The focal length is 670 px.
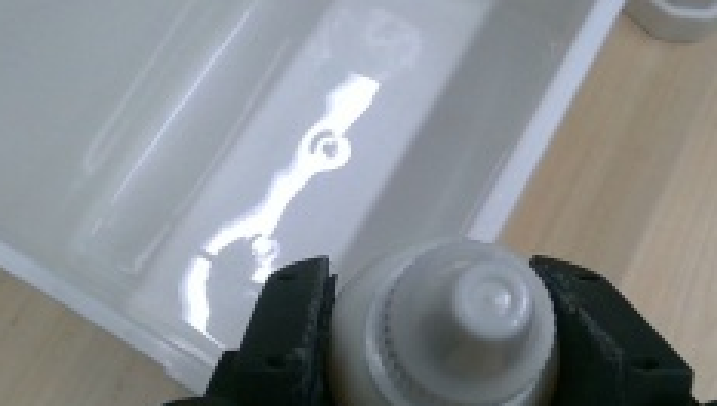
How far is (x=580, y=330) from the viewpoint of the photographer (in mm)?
84

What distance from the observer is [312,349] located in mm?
84

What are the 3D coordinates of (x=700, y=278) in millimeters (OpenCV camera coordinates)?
(153, 34, 293)

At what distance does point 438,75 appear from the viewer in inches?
13.15

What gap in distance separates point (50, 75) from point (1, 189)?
47mm

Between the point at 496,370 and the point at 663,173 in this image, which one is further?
the point at 663,173

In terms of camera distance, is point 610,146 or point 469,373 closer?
point 469,373

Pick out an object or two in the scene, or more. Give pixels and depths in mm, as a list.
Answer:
- small white bottle (444, 361): 77 mm

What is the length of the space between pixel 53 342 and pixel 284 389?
25.5cm

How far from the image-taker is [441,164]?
31.7 cm

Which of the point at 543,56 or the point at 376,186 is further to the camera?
the point at 543,56

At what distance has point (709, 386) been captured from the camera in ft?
0.901

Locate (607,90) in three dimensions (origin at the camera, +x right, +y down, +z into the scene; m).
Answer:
(0.122, -0.054, 0.330)

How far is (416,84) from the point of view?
1.091ft

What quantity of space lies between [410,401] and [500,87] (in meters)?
0.269

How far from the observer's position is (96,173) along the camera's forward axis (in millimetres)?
306

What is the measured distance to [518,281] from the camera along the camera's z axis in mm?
75

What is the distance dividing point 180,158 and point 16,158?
0.077m
